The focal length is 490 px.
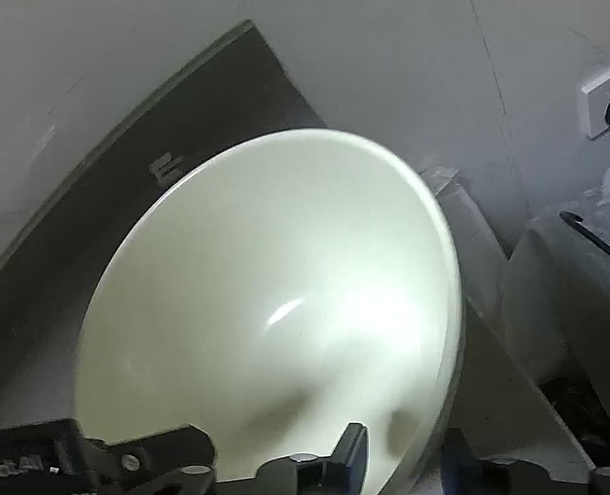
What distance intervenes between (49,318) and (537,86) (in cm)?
48.8

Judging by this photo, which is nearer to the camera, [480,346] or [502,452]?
[502,452]

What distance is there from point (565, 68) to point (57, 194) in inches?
18.82

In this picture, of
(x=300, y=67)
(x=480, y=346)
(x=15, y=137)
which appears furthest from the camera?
(x=300, y=67)

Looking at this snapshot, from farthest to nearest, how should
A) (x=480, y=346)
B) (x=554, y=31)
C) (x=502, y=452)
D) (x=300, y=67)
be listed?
(x=554, y=31) → (x=300, y=67) → (x=480, y=346) → (x=502, y=452)

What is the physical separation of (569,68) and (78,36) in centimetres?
44.5

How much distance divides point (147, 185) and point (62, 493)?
0.905ft

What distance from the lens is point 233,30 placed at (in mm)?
312

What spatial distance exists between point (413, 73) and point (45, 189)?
303mm

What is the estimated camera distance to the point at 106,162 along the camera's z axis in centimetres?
32.7

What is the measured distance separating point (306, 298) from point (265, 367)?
0.030 metres

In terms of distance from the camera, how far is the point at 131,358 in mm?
170

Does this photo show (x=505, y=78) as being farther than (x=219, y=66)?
Yes

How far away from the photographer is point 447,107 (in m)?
0.425

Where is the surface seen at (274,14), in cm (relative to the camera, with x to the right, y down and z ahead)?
(-2.7, -16.2, 31.7)

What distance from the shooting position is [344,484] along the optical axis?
0.296 ft

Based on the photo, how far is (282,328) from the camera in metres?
0.179

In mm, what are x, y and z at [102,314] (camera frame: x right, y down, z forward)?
(-78, 23, 176)

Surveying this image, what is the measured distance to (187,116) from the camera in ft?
1.075

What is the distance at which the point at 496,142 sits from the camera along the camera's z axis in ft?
1.565

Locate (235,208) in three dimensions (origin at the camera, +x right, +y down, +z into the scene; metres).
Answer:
(-0.025, -0.014, 0.173)

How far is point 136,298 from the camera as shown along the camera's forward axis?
0.174m

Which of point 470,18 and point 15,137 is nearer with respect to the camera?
point 15,137
